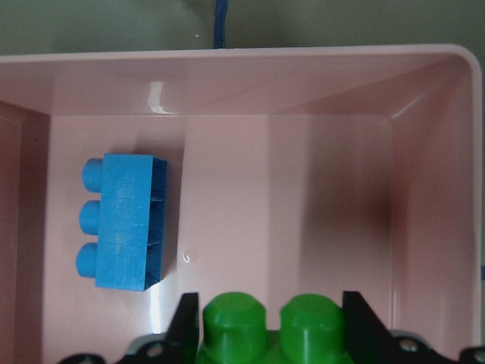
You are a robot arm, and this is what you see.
in gripper frame, up/down to the light-blue block at (125, 220) in millimeters? Format: JSON Count down as positive.
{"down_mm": -21}

Estimate the left/right move needed to align the gripper with the light-blue block at (125, 220). Give it in millimeters. Format: JSON Positive means right.
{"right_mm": -95}

What's the depth of the light-blue block at (125, 220) in this frame in millimeters? Format: JSON
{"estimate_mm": 248}

